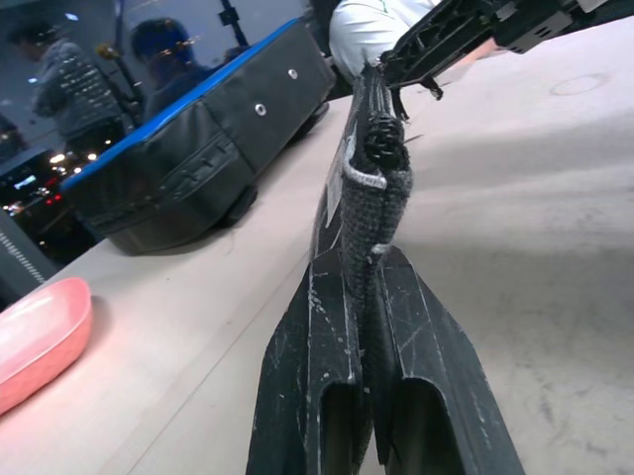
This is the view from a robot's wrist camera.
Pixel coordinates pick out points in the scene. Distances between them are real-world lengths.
The spot at column 583, row 139 lies at a distance from the spot at column 497, row 300 of about 6.4 inches.
The depth of the spot at column 583, row 139 is 10.7 inches.
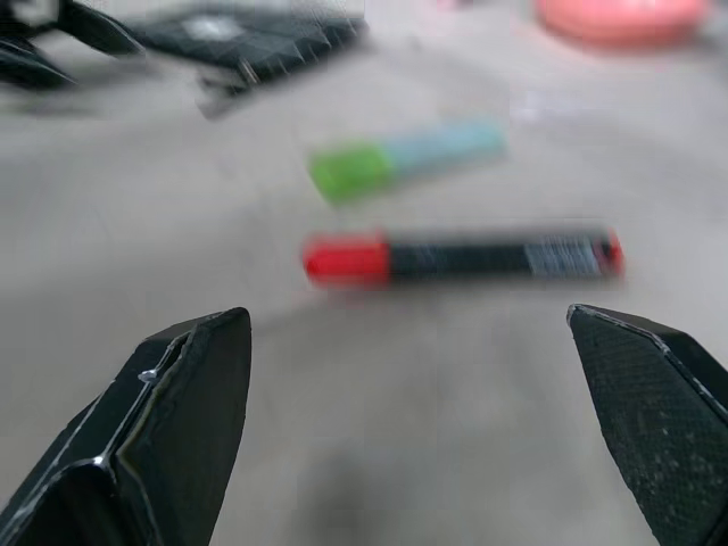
The spot at column 660, row 470 lies at a distance from the spot at column 238, row 47 of about 14.3 inches.
The depth of the spot at column 633, row 330 is 3.0 inches.
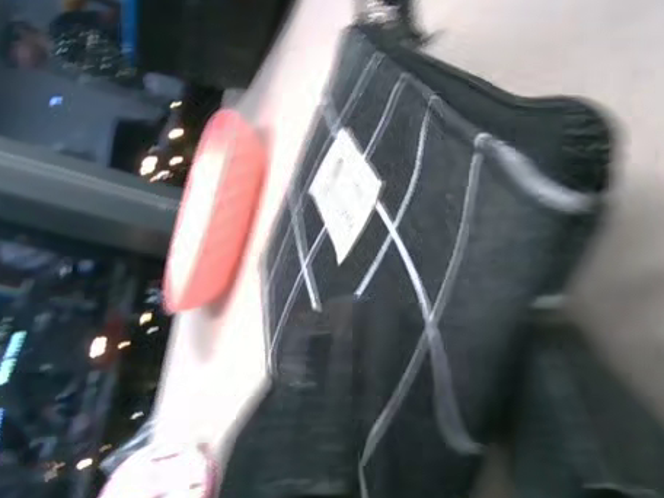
The spot at column 648, row 321 lies at a distance from the spot at column 457, row 296 of about 1.4 inches.
The depth of the spot at column 370, row 101 is 6.0 inches.
